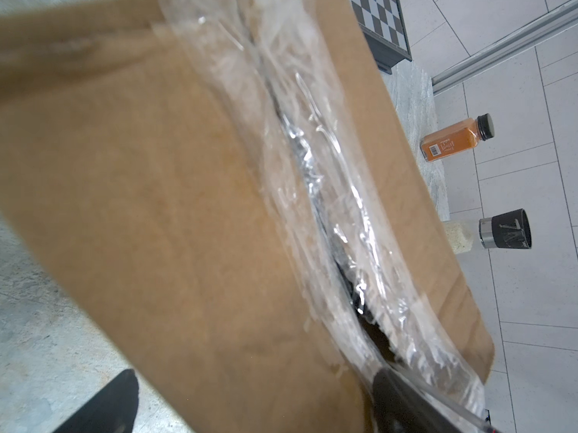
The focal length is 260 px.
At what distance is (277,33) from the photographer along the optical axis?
0.077 metres

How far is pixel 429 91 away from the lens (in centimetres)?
69.7

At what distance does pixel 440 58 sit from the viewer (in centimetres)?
69.5

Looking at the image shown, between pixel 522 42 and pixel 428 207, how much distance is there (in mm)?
742

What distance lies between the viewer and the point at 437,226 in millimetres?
139

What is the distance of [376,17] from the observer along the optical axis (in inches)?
17.58

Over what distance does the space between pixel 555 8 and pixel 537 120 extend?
0.191 metres

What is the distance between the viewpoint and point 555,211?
591 millimetres

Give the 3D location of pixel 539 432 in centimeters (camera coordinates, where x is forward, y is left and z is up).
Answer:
(55.2, -48.7, -39.8)

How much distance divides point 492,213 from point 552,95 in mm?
237

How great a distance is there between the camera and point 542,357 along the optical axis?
0.568 meters

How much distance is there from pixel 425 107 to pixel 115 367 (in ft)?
2.418

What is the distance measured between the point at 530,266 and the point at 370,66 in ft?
2.254

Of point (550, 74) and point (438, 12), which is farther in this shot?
point (550, 74)

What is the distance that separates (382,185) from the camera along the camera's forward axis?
11.1 centimetres

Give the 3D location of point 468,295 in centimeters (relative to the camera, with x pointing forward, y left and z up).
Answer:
(14.7, -9.3, -4.0)

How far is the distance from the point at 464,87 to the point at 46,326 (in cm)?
90.2

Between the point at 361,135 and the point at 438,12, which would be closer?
the point at 361,135

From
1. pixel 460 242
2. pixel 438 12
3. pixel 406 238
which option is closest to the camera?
pixel 406 238

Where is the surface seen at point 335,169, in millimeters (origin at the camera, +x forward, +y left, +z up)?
(92, -15, 14)

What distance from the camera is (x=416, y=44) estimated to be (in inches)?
25.49

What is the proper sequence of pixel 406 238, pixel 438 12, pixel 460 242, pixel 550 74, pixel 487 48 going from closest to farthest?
pixel 406 238, pixel 460 242, pixel 438 12, pixel 550 74, pixel 487 48
